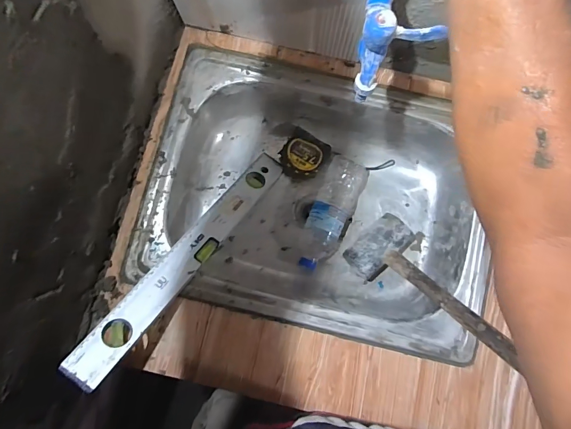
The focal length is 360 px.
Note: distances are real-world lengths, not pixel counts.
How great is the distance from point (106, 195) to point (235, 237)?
0.244m

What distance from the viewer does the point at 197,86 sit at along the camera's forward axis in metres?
0.594

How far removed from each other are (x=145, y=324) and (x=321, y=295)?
1.047ft

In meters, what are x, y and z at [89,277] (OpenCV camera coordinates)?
(-0.278, 0.089, 0.509)

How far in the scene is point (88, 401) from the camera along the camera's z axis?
1.207 meters

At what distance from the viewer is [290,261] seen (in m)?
0.679

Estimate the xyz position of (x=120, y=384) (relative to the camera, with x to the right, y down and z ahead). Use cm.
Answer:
(-60.6, 62.6, 132.1)

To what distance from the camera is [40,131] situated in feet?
1.180

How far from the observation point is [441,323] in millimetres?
533

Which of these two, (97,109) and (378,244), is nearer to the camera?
(97,109)

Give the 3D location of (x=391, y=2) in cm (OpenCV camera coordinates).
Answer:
(12.1, -24.2, 41.0)

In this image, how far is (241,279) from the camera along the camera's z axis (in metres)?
0.669

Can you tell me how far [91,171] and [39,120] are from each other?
110mm

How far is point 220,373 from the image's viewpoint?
521 mm

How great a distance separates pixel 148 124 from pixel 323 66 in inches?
11.87

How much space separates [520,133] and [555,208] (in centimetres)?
5.0

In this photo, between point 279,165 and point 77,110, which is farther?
point 279,165

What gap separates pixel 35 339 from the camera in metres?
0.433

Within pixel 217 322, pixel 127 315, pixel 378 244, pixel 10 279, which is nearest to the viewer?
pixel 10 279

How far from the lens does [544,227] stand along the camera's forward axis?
0.224 metres

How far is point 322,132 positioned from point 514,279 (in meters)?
0.507

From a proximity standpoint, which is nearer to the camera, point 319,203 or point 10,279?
point 10,279

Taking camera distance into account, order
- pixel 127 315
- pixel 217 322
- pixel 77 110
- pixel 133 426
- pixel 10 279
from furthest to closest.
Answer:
pixel 133 426
pixel 217 322
pixel 127 315
pixel 77 110
pixel 10 279
